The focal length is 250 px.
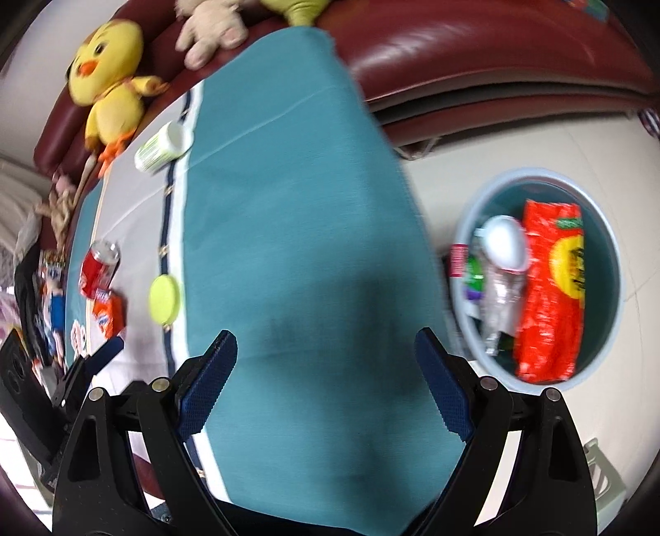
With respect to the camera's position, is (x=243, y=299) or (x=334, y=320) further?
(x=243, y=299)

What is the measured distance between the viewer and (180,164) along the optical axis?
0.293 m

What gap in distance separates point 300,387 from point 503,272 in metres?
0.237

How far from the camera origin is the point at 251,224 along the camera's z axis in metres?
0.218

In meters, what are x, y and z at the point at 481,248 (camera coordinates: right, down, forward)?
(0.175, -0.021, 0.251)

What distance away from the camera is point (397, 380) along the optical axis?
154 mm

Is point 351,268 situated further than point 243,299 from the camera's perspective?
No

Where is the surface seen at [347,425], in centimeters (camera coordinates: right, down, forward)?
(1.5, 11.4, 15.7)

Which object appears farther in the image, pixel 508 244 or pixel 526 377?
pixel 508 244

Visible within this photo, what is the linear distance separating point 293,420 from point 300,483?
2.64 inches

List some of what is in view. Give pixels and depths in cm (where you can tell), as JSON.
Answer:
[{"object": "can", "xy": [99, 268]}, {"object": "teal cloth", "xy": [297, 231], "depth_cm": 19.7}, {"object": "round bin", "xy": [606, 231]}, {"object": "red-orange bag", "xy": [548, 297]}, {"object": "clear plastic bottle", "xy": [501, 297]}]

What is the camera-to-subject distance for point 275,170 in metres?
0.219

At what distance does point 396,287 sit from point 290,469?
175 millimetres

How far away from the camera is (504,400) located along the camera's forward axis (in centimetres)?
5.9

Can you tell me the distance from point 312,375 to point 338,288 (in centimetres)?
6.7

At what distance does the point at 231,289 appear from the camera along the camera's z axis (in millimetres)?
214

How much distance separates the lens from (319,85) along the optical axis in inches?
8.61

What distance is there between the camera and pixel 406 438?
0.144 meters
